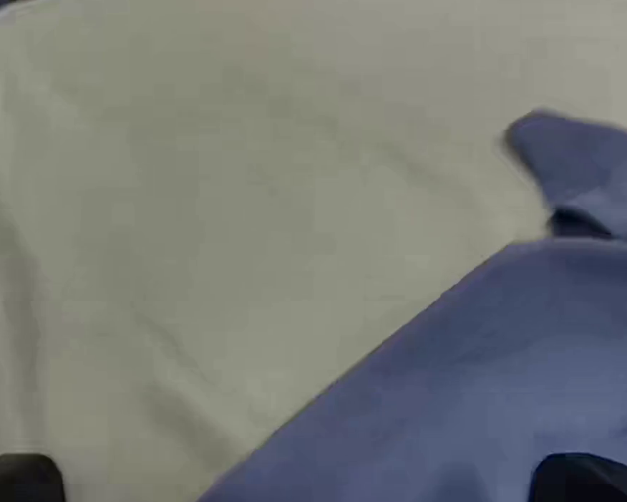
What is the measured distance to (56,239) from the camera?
0.19m

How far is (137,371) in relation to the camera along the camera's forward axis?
5.72 inches

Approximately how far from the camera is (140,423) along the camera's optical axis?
0.436 feet

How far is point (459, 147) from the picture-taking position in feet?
0.74

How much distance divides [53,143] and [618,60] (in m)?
0.53

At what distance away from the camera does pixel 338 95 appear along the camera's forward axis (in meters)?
0.26

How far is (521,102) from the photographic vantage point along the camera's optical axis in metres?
0.26

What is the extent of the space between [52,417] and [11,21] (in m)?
0.67

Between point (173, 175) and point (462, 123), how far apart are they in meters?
0.18

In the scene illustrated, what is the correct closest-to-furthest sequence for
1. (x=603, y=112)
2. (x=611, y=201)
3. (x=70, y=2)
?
(x=611, y=201) < (x=603, y=112) < (x=70, y=2)

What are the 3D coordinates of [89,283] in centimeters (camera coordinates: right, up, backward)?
(-10.4, -1.5, -17.1)

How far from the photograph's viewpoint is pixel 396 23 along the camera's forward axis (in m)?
0.34

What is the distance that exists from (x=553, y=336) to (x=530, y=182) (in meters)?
0.10

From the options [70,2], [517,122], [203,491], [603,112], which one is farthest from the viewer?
[70,2]

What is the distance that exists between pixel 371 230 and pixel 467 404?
89 millimetres

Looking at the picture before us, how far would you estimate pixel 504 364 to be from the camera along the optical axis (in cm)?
13.8

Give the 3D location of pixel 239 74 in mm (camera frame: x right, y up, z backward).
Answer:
(-53, 131, -280)

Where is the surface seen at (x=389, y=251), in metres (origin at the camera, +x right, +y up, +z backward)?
(0.034, 0.000, -0.180)

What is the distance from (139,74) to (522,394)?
0.33 meters

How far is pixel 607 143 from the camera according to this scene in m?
0.21

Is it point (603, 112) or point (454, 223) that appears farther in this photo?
point (603, 112)

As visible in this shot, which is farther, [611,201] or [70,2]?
[70,2]

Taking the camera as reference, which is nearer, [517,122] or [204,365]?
[204,365]
